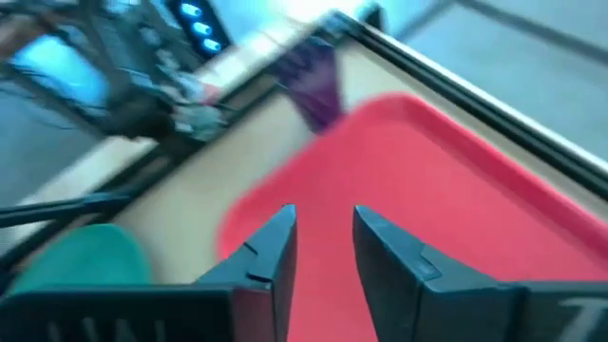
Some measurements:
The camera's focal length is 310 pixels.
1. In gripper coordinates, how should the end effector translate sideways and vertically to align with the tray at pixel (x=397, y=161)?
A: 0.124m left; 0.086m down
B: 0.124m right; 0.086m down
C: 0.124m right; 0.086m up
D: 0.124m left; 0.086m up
B
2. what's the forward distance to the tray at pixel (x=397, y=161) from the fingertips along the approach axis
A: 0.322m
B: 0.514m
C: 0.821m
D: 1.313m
A
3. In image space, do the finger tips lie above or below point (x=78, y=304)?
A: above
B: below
A
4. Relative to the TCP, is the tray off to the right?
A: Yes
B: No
A
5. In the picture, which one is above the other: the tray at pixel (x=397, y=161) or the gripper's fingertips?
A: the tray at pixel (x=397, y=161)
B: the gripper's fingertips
A
